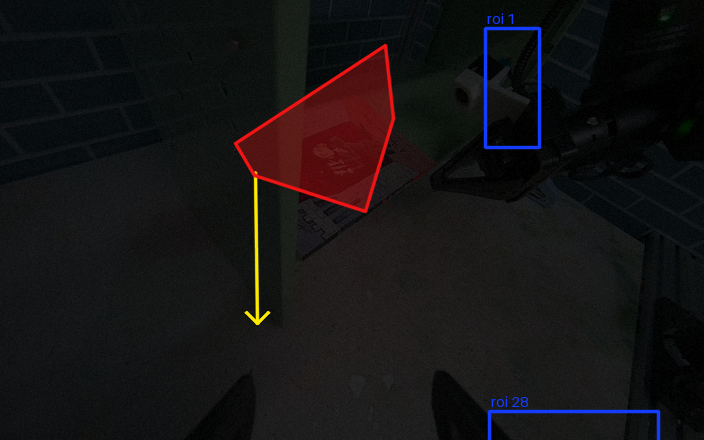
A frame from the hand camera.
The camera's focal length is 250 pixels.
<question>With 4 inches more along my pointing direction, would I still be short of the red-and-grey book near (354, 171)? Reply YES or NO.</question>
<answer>YES</answer>
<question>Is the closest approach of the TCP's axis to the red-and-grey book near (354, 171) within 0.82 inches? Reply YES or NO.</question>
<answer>NO</answer>
